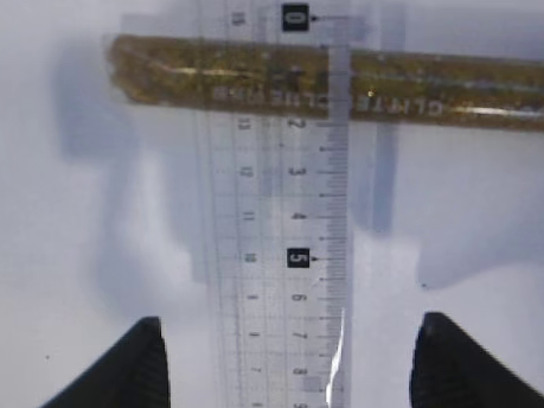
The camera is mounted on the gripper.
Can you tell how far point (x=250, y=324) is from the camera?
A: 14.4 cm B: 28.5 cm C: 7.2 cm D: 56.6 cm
A: 14.4 cm
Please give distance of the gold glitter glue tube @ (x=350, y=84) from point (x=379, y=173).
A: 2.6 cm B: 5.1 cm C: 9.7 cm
A: 2.6 cm
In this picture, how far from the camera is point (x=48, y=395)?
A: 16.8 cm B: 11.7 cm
A: 16.8 cm
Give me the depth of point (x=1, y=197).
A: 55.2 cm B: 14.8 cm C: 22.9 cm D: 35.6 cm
B: 14.8 cm
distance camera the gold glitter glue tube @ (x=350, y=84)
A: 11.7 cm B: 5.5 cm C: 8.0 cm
A: 11.7 cm
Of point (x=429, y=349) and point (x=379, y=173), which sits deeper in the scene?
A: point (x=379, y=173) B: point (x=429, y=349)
A: point (x=379, y=173)
